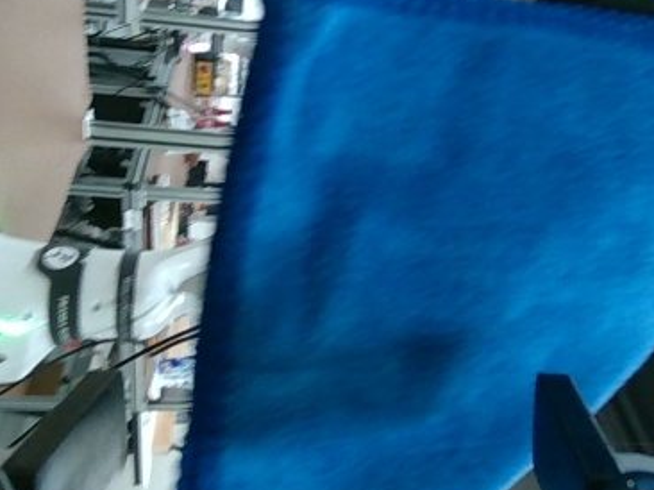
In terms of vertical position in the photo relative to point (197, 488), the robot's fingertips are further up.
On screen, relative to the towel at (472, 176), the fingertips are lower.
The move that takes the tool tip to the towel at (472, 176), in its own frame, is 1.2 in right, 2.3 in up and 0.6 in back.
